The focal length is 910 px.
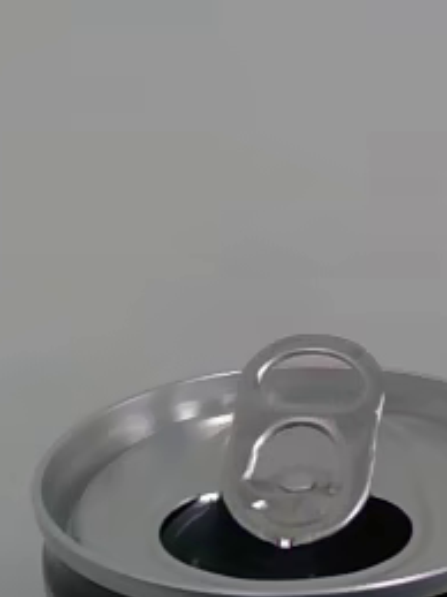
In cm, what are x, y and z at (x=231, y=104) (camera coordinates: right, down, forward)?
(0.2, -4.0, 19.6)

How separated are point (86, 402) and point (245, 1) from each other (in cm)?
9.0

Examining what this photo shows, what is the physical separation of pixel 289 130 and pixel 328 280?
0.036m

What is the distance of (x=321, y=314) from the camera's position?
21.9 cm

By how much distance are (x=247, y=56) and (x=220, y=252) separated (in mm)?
41

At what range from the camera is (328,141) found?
207 mm

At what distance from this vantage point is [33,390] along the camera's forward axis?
198 millimetres

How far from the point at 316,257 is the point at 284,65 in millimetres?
43

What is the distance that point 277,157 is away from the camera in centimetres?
20.4

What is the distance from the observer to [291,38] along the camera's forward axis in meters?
0.197

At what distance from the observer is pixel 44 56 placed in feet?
0.593

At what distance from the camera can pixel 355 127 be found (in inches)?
8.22

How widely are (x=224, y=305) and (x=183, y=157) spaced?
0.034m

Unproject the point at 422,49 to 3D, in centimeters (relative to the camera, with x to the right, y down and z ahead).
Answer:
(4.5, -5.5, 20.9)

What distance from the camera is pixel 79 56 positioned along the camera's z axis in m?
0.183

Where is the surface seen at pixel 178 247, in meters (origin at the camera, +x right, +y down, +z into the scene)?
(-0.009, -0.010, 0.201)

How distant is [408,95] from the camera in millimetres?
212
